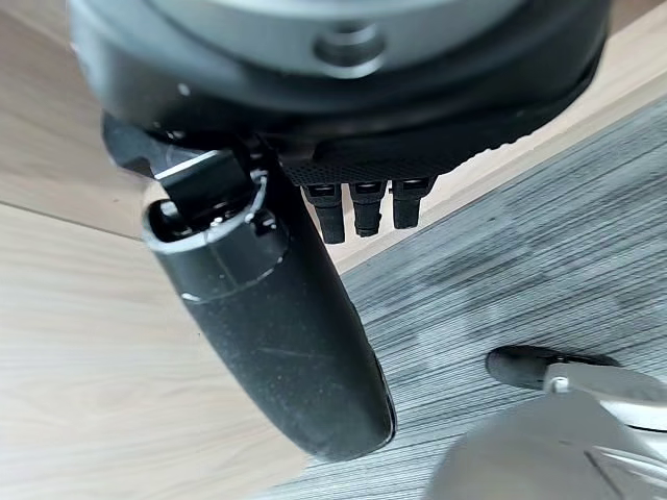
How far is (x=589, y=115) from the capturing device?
1.632 feet

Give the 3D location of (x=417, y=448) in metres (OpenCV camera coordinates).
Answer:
(0.171, 0.379, 0.631)

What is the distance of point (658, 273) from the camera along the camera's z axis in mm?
466

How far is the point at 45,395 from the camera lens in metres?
0.376

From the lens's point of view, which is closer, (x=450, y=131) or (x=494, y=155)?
(x=450, y=131)

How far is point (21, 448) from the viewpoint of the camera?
13.78 inches

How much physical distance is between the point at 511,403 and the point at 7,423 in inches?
27.93

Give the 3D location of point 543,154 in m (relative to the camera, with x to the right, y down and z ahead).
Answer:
(0.359, -0.179, 0.533)

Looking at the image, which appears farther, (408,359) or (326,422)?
(408,359)

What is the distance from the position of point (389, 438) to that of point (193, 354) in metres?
0.502

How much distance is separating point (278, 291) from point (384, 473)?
0.755 meters

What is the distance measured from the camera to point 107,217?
0.479 meters

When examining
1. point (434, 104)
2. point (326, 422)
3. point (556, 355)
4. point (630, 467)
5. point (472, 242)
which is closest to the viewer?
point (434, 104)

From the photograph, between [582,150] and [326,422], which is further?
[582,150]

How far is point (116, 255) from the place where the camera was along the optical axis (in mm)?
465

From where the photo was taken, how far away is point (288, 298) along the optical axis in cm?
6.6

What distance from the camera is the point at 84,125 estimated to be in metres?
0.516

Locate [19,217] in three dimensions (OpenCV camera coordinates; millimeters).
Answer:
(-393, -54, 392)

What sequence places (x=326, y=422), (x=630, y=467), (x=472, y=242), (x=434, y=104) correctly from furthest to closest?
(x=472, y=242), (x=630, y=467), (x=326, y=422), (x=434, y=104)

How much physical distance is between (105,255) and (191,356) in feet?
0.658

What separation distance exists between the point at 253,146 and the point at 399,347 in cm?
69.0

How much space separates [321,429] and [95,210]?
21.02 inches

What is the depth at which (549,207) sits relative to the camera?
569 mm
